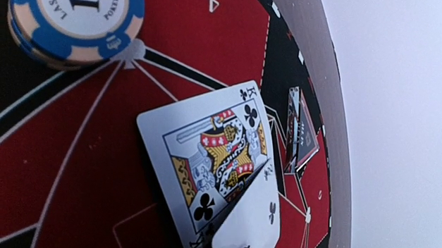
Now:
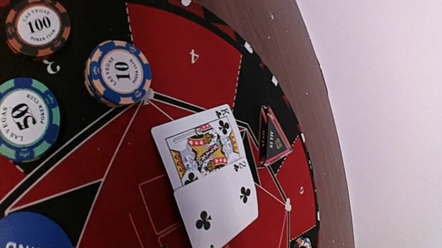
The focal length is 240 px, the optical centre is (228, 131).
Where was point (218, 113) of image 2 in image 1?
[244, 94]
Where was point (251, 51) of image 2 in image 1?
[278, 15]
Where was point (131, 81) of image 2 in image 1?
[101, 15]
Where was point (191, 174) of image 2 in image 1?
[205, 196]
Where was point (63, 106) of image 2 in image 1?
out of view
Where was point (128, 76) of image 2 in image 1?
[96, 4]
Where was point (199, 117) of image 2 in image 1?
[218, 98]
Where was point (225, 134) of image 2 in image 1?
[252, 126]
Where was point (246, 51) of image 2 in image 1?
[273, 14]
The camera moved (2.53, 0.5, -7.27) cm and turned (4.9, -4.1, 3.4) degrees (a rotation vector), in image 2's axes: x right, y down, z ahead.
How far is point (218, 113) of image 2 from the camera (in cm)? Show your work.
Same point in image 1: (244, 94)
Lens distortion: small
Corrected for the turn = (244, 94) rotated by (-4.9, 4.1, -3.4) degrees = (260, 113)
Shift in x = 260 - 218 = 42 px
Pixels from centre = 260 - 228 = 32 px
Depth = (focal length * move right - pixels from centre * move ahead) / shift = (240 * 2.53 - 32 * (-7.27)) / 42 = (607.2 - (-232.64)) / 42 = 839.84 / 42 = 20.0 cm
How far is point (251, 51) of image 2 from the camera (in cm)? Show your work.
Same point in image 1: (278, 15)
Lens distortion: too large to triangulate
Depth by eye ~ 26.3 cm
